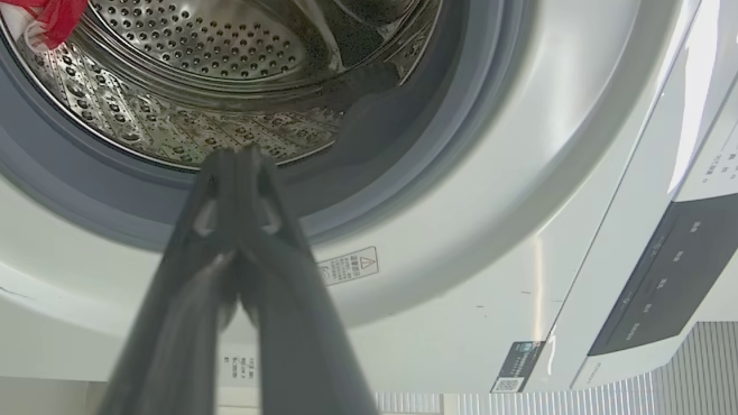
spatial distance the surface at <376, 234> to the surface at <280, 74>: 39.4 cm.
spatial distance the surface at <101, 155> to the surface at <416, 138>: 22.8 cm.
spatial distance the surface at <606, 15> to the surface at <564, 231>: 14.0 cm.
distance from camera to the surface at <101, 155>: 38.4 cm.
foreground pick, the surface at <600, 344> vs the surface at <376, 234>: The surface at <376, 234>.
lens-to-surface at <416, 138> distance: 35.3 cm.
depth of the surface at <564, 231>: 39.1 cm.
